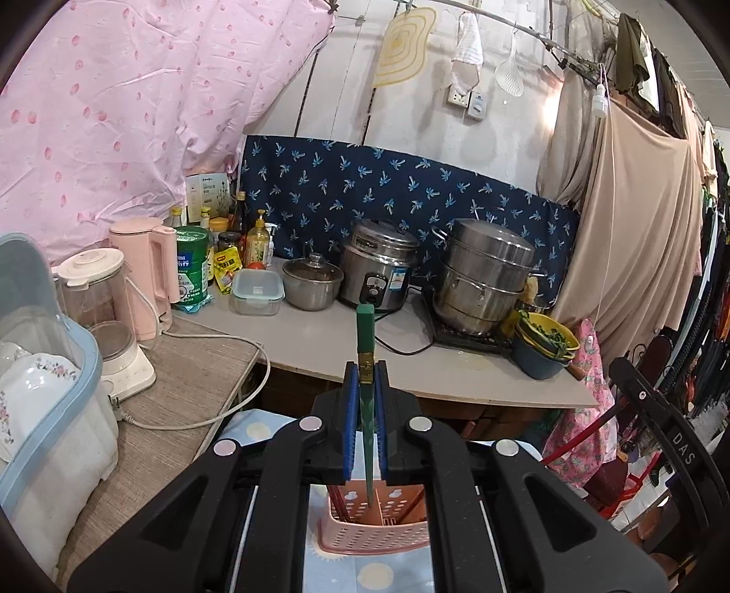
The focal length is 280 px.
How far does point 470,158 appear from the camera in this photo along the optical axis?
1037 millimetres

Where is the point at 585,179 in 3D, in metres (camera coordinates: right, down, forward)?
(0.958, -0.507, 0.867)

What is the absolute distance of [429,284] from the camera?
118.6cm

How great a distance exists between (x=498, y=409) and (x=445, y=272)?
1.643 ft

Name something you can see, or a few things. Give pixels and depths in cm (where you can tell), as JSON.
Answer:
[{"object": "small lidded pot", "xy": [312, 283], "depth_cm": 79.1}, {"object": "counter", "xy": [319, 338], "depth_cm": 71.7}, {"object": "blue-rimmed dish box", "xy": [68, 449]}, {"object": "pink perforated utensil holder", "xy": [378, 538]}, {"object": "pink kettle", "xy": [146, 274], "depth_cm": 43.1}, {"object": "rice cooker", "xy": [378, 269], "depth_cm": 83.0}]

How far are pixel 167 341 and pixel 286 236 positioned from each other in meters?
0.74

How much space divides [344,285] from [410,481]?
2.747 ft

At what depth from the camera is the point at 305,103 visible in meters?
0.96

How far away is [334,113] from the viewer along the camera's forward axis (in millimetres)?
979

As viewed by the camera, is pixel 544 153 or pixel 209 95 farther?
pixel 544 153

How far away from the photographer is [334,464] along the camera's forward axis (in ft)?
0.22

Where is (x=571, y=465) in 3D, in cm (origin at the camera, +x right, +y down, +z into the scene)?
(82.7, 68.3, 73.9)

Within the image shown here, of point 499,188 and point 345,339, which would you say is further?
point 499,188

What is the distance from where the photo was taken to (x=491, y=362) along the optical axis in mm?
790

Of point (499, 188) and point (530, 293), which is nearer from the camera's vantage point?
point (530, 293)

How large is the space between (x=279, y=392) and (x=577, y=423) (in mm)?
1048

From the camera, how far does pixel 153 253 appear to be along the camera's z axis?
43.2cm

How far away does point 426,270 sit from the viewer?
1148 mm
